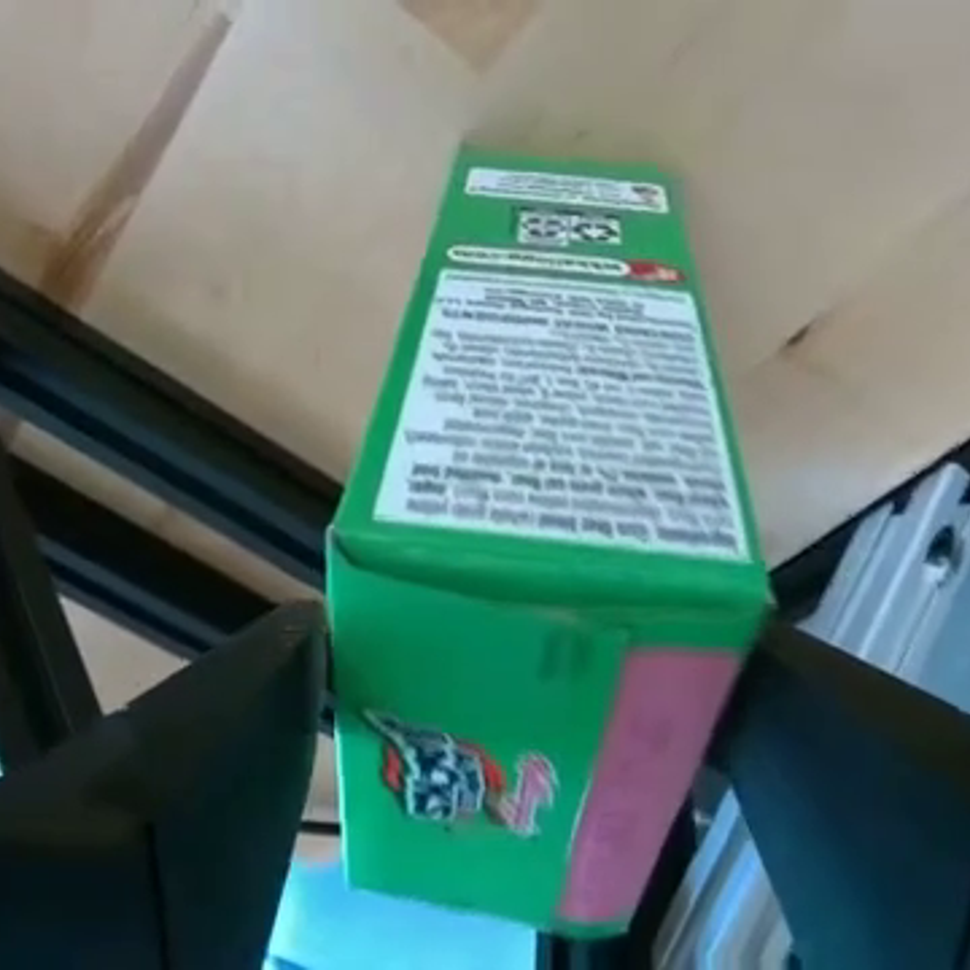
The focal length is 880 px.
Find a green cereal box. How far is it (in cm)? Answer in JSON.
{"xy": [551, 486], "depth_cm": 9.0}
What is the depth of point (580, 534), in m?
0.085
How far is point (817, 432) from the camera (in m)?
0.208
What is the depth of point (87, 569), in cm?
24.1
